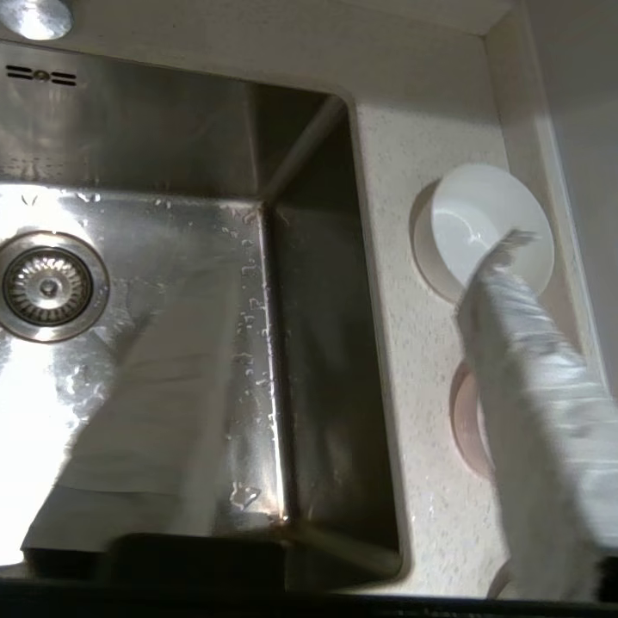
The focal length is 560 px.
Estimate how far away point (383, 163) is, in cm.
47.8
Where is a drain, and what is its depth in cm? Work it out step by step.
Pixel: (46, 291)
Endpoints: (45, 232), (45, 341)
Span in pixels = 341 - 232 = 109 px
Physical span ≈ 10.9 cm
Distance from the camera = focal length * physical span / span in pixels = 560 * 10.9 / 109 = 56.0 cm
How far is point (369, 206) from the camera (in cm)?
46.0
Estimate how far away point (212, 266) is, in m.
0.61
